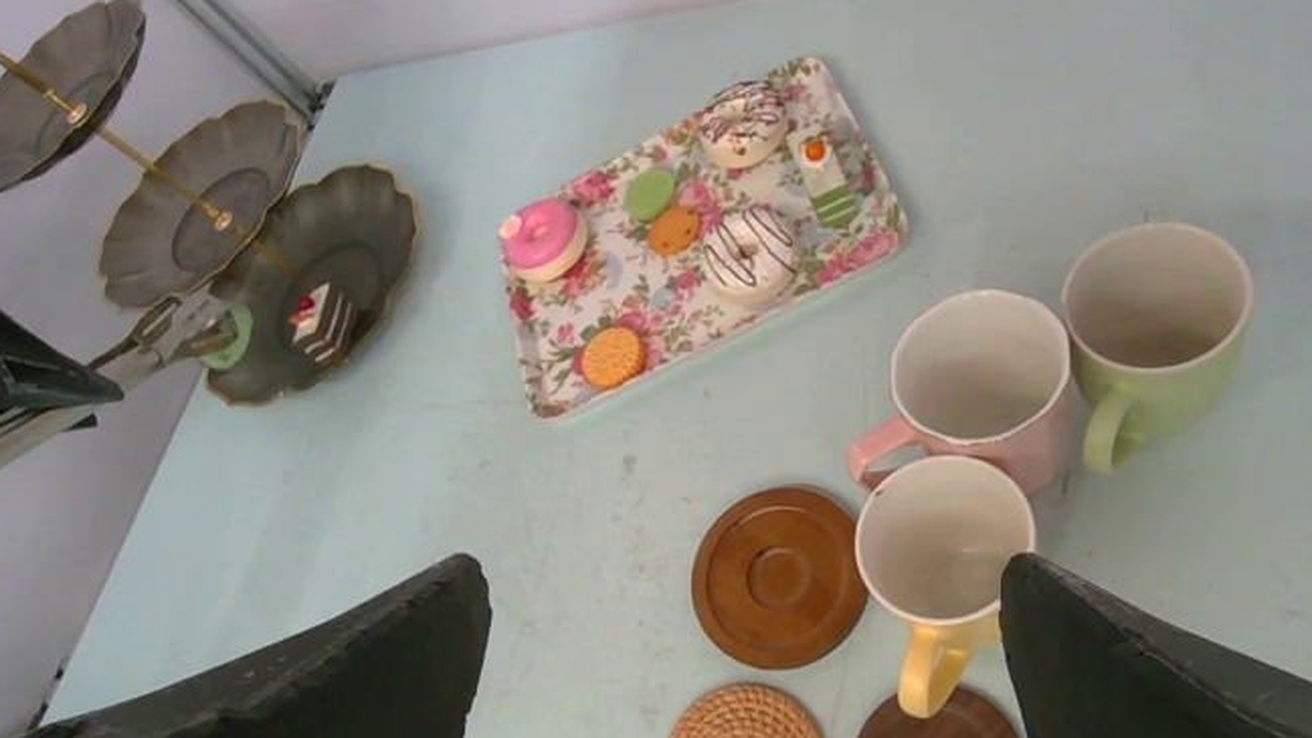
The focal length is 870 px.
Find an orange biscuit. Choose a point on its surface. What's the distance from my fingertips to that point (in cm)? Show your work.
Where the fingertips would meet: at (739, 571), depth ≈ 14.9 cm
Orange biscuit: at (613, 354), depth ≈ 62.6 cm
Ahead = object depth − fingertip depth = 62.6 − 14.9 = 47.7 cm
Right of the fingertips ≈ -9.3 cm
Down from the fingertips ≈ -9.8 cm
Straight-line distance = √(ahead² + right² + down²) = √(47.7² + (-9.3)² + (-9.8)²) = 49.6 cm
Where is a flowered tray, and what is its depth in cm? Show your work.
Location: (631, 288)
Opposite edges: (515, 330), (868, 144)
Span in pixels = √((868 − 515)² + (330 − 144)²) = 399 px
Physical span ≈ 30.1 cm
Depth = focal length × physical span ÷ span in pixels = 870 × 30.1 ÷ 399 = 65.6 cm
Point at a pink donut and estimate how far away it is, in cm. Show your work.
Location: (542, 233)
Opposite edges: (509, 262), (581, 217)
Span in pixels = √((581 − 509)² + (262 − 217)²) = 85 px
Physical span ≈ 6.7 cm
Depth = focal length × physical span ÷ span in pixels = 870 × 6.7 ÷ 85 = 68.6 cm
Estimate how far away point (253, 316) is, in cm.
76.5
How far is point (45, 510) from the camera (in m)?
0.784
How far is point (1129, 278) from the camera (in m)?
0.430
